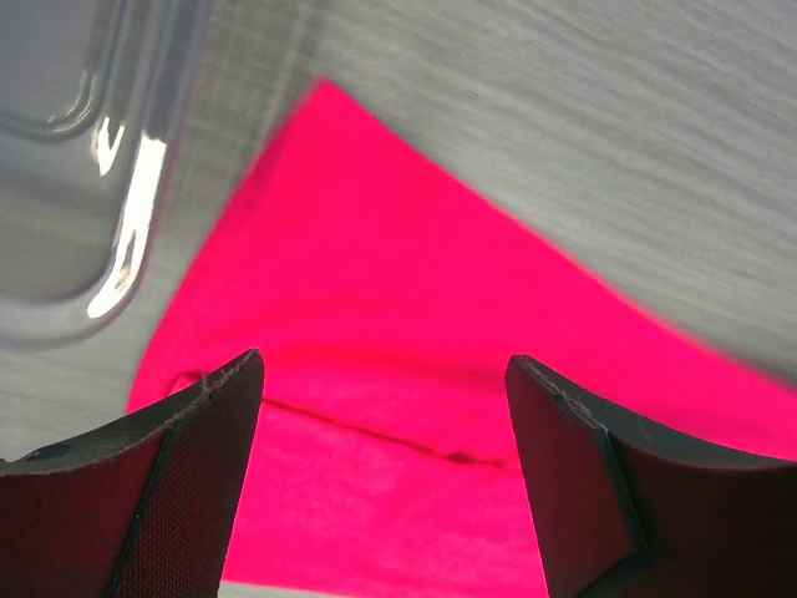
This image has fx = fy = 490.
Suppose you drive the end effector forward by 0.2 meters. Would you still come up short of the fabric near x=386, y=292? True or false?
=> false
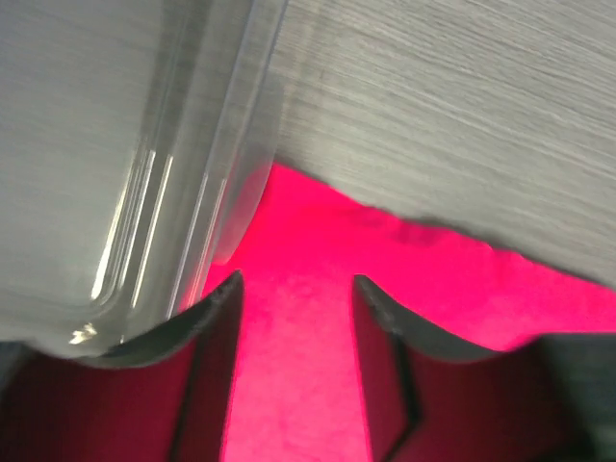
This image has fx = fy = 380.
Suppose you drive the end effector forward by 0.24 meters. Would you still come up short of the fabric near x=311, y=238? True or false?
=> false
